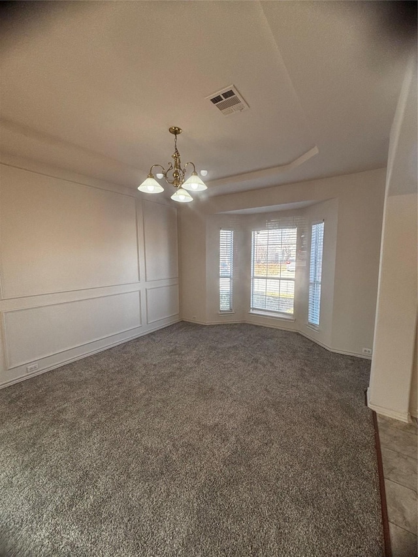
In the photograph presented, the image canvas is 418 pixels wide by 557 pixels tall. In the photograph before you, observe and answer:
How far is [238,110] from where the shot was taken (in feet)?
6.23

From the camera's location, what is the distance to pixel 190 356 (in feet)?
11.3

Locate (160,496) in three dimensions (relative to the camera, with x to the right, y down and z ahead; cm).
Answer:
(-32, 142, 144)

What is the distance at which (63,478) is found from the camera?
1.57 m

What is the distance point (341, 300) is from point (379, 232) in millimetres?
1087

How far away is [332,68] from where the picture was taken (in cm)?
139

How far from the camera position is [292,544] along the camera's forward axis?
3.91 feet

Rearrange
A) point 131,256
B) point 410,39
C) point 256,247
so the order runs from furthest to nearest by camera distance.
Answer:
point 256,247, point 131,256, point 410,39

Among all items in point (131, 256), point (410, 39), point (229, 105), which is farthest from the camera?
point (131, 256)

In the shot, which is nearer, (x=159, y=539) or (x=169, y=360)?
(x=159, y=539)

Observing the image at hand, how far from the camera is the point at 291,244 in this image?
4.43 metres

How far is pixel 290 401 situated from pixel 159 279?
10.9 ft

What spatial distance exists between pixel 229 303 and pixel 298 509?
3.82 m

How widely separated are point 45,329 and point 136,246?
6.44ft

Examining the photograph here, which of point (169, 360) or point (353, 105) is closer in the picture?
point (353, 105)

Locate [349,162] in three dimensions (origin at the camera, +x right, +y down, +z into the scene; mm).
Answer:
(1817, -1499, 2869)

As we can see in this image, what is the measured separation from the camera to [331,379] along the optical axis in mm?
2779

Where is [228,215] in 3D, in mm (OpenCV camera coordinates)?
(438, -1378, 4863)

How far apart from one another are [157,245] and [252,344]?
8.94 ft

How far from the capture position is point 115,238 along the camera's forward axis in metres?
3.85

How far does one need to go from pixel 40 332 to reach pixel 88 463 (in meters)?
2.03

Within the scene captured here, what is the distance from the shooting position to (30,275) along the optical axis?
114 inches

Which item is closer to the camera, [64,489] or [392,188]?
[64,489]
